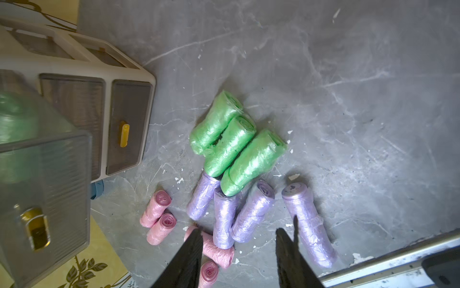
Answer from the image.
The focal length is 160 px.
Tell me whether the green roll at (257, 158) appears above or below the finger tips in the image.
Above
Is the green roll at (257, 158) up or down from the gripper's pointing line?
Down
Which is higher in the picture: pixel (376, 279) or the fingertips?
The fingertips
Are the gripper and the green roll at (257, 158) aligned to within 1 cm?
No
